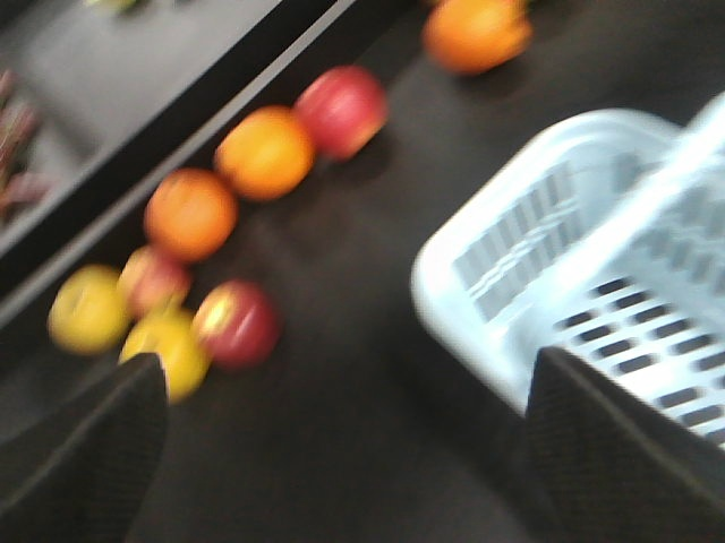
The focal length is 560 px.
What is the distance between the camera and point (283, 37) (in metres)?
0.774

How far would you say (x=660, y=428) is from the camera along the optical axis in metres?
0.086

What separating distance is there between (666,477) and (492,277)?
0.350 meters

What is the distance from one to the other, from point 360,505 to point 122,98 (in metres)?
0.596

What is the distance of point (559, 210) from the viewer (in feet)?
1.407

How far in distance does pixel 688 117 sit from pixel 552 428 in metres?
0.515

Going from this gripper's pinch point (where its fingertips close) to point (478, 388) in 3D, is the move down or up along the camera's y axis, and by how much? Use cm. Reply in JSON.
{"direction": "down", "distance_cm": 8.8}

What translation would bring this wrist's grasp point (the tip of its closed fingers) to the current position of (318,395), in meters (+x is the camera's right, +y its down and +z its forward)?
(-0.025, 0.109, 0.401)

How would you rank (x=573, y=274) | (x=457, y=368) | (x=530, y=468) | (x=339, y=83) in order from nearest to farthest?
1. (x=573, y=274)
2. (x=530, y=468)
3. (x=457, y=368)
4. (x=339, y=83)

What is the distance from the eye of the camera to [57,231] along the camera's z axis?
2.374 feet

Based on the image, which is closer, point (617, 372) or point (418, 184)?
point (617, 372)

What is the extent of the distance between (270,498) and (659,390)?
326mm

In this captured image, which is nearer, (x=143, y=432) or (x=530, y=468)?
(x=143, y=432)

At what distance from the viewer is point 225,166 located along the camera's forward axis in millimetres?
614

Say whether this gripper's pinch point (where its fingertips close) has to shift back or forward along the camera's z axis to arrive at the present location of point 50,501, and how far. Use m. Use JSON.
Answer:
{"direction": "back", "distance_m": 0.046}

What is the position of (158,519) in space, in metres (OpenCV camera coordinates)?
(-0.173, 0.253, 0.523)

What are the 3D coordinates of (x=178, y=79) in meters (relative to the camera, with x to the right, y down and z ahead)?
(-0.218, -0.218, 0.736)

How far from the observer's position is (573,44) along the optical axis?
61.1 cm

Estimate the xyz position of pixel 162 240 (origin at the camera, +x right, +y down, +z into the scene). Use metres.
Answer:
(-0.199, -0.007, 0.611)

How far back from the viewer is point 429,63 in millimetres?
681

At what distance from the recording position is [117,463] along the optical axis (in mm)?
96

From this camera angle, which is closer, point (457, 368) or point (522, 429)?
point (522, 429)

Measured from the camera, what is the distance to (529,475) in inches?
16.48

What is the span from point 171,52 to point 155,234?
27.8 centimetres

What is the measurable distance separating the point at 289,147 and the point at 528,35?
301 millimetres

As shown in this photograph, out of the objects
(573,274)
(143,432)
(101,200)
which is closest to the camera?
(143,432)

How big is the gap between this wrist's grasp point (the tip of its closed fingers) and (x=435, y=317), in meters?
0.220
